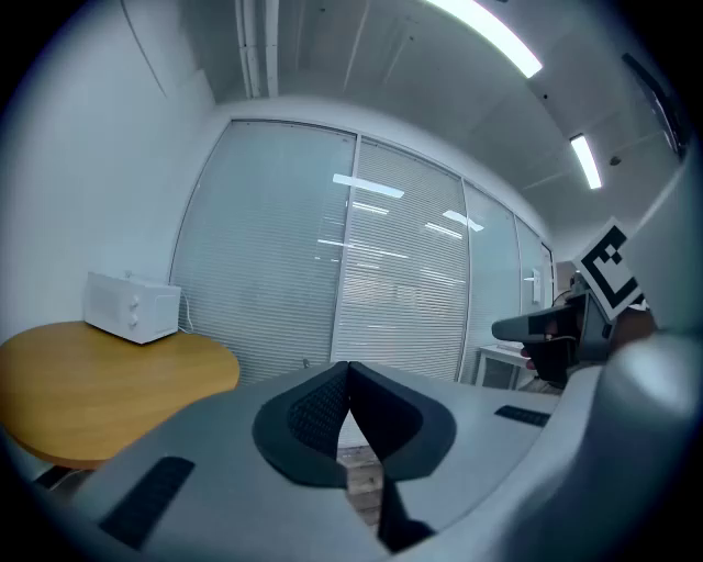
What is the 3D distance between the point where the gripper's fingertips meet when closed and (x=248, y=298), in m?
0.86

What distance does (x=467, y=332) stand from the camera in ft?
3.53

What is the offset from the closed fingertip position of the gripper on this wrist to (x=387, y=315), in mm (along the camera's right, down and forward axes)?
(199, 150, 842)

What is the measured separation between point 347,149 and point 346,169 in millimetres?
209

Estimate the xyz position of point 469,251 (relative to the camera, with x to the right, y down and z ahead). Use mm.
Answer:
(956, -239, 1175)

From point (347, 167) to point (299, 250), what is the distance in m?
0.69

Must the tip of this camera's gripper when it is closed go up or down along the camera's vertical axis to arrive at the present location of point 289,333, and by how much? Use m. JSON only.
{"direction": "down", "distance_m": 0.218}

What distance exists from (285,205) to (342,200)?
0.35 meters

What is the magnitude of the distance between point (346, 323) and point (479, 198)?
177.3 centimetres

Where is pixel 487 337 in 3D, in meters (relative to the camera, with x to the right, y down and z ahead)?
(1.147, 0.481, 1.139)

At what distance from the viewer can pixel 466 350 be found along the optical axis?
1.06 metres

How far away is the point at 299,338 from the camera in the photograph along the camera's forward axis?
81.9cm

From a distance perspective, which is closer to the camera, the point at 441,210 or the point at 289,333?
the point at 289,333

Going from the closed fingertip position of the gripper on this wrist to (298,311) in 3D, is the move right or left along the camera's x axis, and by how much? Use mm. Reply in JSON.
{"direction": "left", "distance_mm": 290}

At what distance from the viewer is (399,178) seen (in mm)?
1105

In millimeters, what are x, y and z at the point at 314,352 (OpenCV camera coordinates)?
(-198, 382, 827)

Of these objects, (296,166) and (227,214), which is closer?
(227,214)

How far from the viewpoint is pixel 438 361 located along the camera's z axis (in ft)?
3.30

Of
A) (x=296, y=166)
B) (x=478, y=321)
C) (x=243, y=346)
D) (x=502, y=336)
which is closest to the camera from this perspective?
(x=502, y=336)

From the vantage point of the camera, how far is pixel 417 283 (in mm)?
1029

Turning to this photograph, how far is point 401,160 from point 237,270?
1413 mm

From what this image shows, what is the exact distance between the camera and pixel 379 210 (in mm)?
1025

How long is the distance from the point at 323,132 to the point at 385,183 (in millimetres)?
648

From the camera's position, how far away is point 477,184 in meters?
1.36

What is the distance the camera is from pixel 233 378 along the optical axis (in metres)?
0.45

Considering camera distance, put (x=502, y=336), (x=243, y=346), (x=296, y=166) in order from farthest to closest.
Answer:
(x=296, y=166), (x=243, y=346), (x=502, y=336)

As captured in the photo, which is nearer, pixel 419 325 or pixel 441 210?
pixel 419 325
